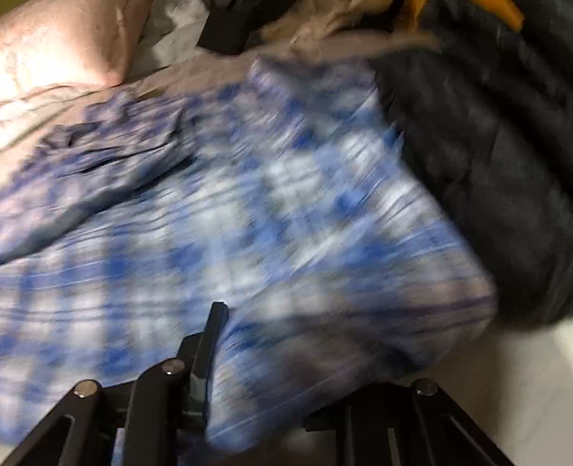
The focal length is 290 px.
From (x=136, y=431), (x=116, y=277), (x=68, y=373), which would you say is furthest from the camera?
(x=116, y=277)

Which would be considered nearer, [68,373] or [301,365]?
[301,365]

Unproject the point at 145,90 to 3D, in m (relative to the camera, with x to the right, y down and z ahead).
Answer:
(-0.231, -0.243, 0.409)

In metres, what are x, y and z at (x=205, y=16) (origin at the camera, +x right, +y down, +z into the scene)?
(-0.159, -0.466, 0.484)

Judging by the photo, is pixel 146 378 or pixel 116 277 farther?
pixel 116 277

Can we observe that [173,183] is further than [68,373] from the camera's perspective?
Yes

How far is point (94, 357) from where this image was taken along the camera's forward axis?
11.2 cm

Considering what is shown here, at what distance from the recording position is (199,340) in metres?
0.09

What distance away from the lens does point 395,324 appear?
3.46 inches

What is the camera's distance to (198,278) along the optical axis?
0.14 metres

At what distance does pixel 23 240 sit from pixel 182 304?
0.555 feet

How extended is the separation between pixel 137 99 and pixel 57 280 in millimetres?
349

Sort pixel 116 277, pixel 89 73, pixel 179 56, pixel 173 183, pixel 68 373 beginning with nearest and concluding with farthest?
pixel 68 373, pixel 116 277, pixel 173 183, pixel 89 73, pixel 179 56

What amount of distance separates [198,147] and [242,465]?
8.98 inches

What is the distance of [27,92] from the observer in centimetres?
40.1

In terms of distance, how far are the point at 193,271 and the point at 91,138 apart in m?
0.27

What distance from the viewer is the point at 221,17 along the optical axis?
1.326ft

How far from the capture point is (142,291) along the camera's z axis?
13.8 centimetres

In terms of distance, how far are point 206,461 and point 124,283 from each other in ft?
0.36

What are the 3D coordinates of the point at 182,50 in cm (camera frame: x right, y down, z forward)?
(-20.0, -37.3, 48.3)

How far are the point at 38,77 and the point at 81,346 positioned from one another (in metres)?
0.63

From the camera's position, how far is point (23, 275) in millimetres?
148

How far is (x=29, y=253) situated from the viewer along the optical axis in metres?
0.17
